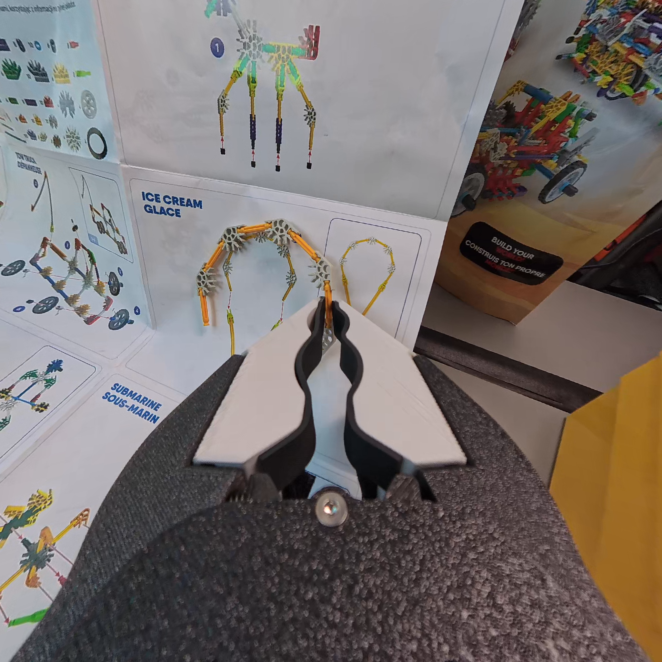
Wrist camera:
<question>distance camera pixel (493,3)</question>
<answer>0.095 m</answer>
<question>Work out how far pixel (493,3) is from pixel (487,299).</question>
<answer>0.207 m</answer>
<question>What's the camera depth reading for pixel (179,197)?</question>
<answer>0.162 m</answer>
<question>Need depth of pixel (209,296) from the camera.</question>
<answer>0.182 m</answer>
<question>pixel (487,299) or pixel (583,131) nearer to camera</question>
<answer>pixel (583,131)</answer>
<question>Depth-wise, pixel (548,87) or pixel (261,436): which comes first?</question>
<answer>pixel (261,436)</answer>
